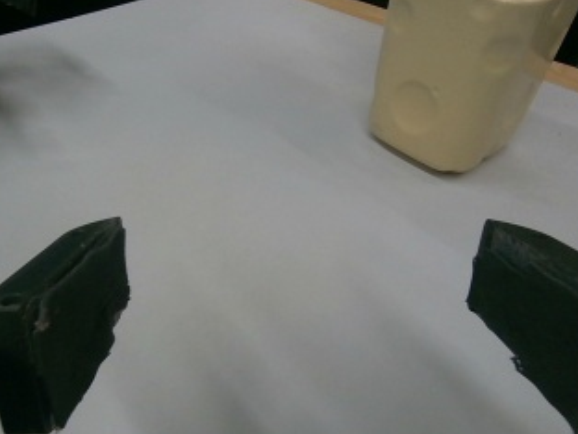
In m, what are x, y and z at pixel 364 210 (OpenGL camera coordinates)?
(0.045, 0.004, -0.250)

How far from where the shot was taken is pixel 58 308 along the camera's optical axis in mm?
62

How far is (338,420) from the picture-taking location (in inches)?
6.46

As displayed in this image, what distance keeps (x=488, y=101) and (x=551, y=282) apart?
0.18 meters

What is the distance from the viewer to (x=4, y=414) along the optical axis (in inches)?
2.37

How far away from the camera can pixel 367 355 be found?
0.18 metres

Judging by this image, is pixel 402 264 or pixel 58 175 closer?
pixel 402 264

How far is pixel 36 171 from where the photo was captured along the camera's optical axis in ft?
0.88

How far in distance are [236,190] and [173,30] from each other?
0.933 feet

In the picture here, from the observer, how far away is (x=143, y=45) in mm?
415

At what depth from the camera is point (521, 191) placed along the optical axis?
26.6cm

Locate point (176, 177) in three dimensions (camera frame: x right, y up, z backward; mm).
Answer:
(-76, 27, -267)

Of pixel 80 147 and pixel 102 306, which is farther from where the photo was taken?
pixel 80 147

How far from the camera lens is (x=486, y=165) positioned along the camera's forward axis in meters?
0.28

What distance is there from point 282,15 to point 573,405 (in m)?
0.49

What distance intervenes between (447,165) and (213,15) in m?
0.35

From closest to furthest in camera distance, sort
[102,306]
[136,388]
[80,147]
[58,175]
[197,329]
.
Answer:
1. [102,306]
2. [136,388]
3. [197,329]
4. [58,175]
5. [80,147]

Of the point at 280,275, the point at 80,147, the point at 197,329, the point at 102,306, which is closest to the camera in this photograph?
the point at 102,306

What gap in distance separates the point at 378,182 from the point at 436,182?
0.123ft

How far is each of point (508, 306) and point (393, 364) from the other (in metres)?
0.11

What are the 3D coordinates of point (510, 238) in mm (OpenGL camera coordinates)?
(43, -4, -82)

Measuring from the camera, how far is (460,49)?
0.22 metres
